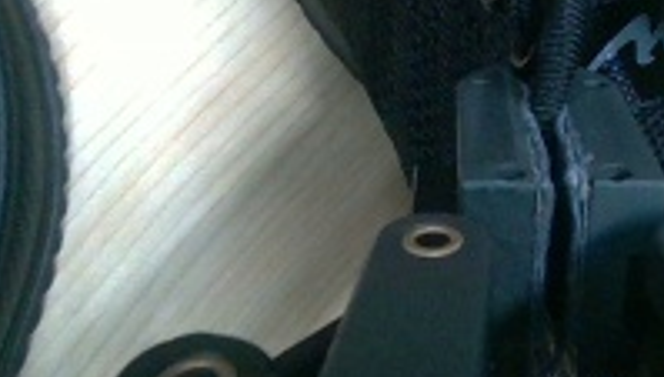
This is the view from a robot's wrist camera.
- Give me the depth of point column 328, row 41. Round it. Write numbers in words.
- Nineteen centimetres
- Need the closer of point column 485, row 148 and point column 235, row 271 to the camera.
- Point column 485, row 148
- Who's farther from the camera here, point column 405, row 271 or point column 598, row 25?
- Point column 598, row 25
